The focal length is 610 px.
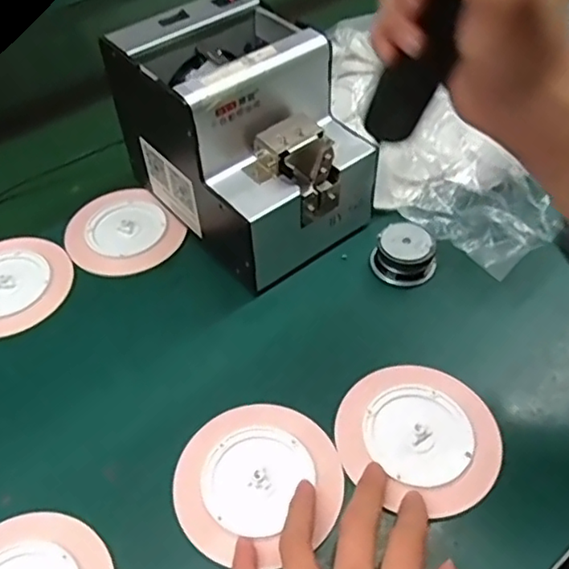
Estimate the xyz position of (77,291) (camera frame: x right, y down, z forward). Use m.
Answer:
(-0.164, 0.005, 0.485)

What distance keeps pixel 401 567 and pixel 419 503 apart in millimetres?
56

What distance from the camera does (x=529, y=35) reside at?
255 mm

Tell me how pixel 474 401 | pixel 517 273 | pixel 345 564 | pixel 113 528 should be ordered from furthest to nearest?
pixel 517 273 → pixel 474 401 → pixel 113 528 → pixel 345 564

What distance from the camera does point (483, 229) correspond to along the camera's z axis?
0.47 meters

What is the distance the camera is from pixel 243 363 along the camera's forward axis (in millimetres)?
441

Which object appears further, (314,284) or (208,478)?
(314,284)

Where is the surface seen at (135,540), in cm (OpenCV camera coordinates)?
(-8.7, 14.9, 35.8)

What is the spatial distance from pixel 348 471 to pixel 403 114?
215 millimetres

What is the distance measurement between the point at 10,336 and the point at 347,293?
0.844 feet

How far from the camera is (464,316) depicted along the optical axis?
1.510 feet

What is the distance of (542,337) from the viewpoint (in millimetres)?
444

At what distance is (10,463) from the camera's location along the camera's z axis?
1.299ft

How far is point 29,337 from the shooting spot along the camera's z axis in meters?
0.46

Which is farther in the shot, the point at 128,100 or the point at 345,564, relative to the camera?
the point at 128,100

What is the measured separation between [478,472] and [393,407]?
6.4 centimetres

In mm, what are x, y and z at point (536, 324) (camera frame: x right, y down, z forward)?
(183, 29, 449)

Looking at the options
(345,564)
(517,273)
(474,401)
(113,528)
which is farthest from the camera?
(517,273)

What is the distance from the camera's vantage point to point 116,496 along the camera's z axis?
0.38m

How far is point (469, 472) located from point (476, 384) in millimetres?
72

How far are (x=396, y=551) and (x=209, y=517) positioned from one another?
0.11 meters

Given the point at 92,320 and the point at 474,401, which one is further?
the point at 92,320

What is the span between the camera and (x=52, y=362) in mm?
444
